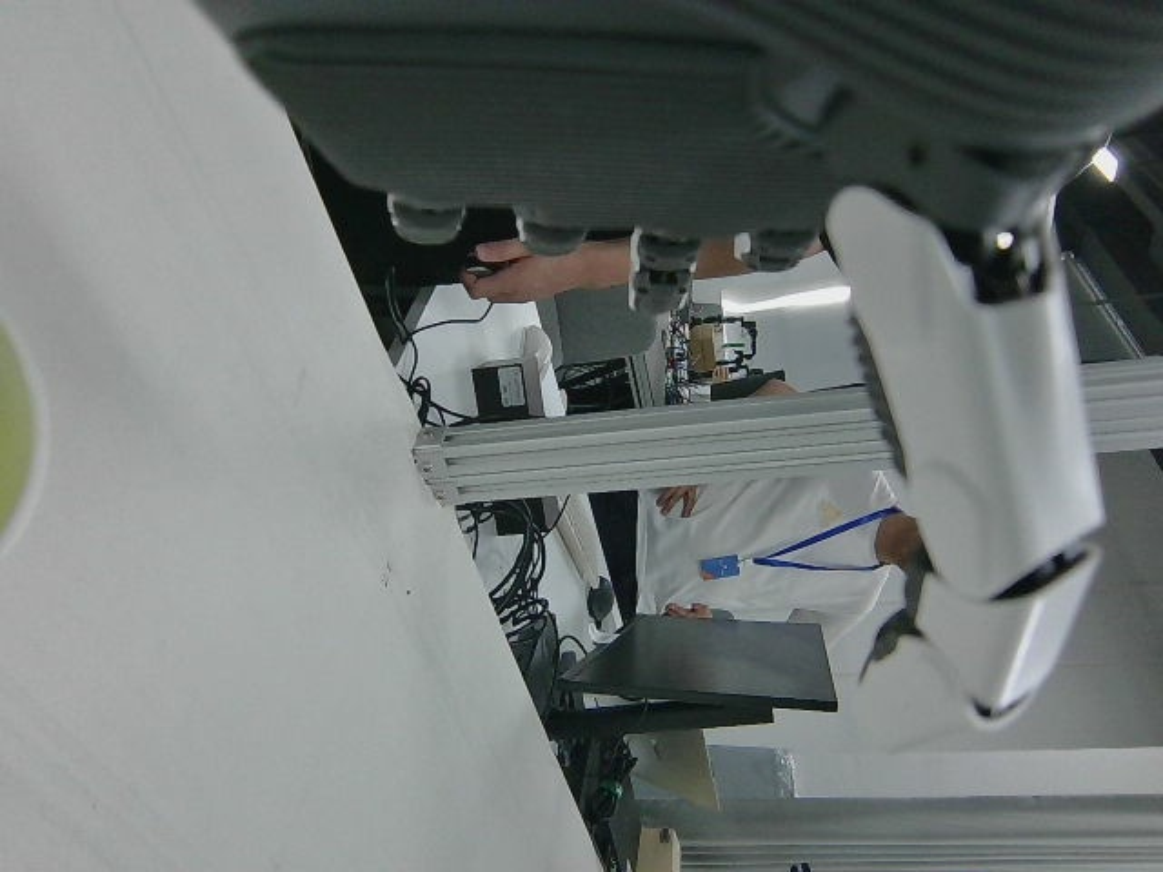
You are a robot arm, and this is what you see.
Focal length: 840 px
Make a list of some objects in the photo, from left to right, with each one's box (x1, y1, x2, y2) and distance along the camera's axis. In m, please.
aluminum extrusion bar: [414, 358, 1163, 503], 0.642 m
black power adapter box: [471, 356, 543, 423], 1.086 m
black monitor: [562, 616, 838, 712], 1.160 m

